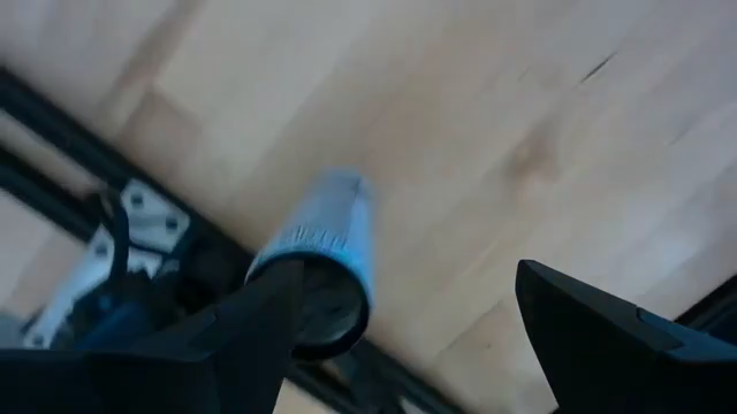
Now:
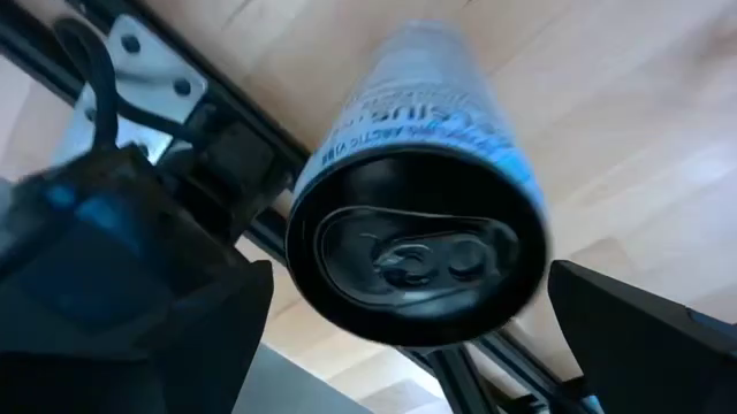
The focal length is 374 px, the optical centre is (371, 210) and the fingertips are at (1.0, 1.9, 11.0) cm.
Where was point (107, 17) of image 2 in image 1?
[121, 185]
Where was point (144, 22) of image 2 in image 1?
[146, 184]
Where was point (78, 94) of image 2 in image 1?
[92, 236]
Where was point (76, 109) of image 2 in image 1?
[90, 248]
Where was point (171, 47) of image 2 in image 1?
[164, 199]
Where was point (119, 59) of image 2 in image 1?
[129, 213]
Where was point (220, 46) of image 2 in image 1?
[199, 194]
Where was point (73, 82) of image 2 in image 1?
[89, 228]
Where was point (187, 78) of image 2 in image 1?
[175, 218]
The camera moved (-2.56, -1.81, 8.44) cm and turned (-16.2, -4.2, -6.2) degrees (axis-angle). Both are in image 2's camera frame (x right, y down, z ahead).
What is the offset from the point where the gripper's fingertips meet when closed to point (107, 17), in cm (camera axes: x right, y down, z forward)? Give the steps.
In image 1: (121, 185)
Lens distortion: small
Corrected for the turn = (121, 185) rotated by (16.2, 4.2, 6.2) degrees = (153, 51)
Parallax in x = 153 - 107 = 46 px
Pixels from centre = 153 - 371 = -218 px
Depth = (focal length * move right - pixels from centre * move ahead) / parallax = (374 * (-2.56) - (-218) * 8.44) / 46 = (-957.44 - (-1839.92)) / 46 = 882.48 / 46 = 19.2 cm
Right of the camera: about -13.8 cm
Down from the camera: about -10.1 cm
Offset = (right, down, depth) - fingertips = (-13.8, -10.1, 19.2) - (1.0, 1.9, 11.0) = (-14.8, -12.0, 8.2) cm
Between the fingers? no
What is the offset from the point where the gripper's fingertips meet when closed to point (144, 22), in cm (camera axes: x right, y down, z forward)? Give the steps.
In image 1: (146, 184)
Lens distortion: small
Corrected for the turn = (146, 184) rotated by (16.2, 4.2, 6.2) degrees = (178, 52)
Parallax in x = 178 - 144 = 34 px
Pixels from centre = 178 - 371 = -193 px
Depth = (focal length * move right - pixels from centre * move ahead) / parallax = (374 * (-2.56) - (-193) * 8.44) / 34 = (-957.44 - (-1628.92)) / 34 = 671.48 / 34 = 19.7 cm
Right of the camera: about -12.1 cm
Down from the camera: about -10.0 cm
Offset = (right, down, depth) - fingertips = (-12.1, -10.0, 19.7) - (1.0, 1.9, 11.0) = (-13.1, -11.9, 8.7) cm
Between the fingers? no
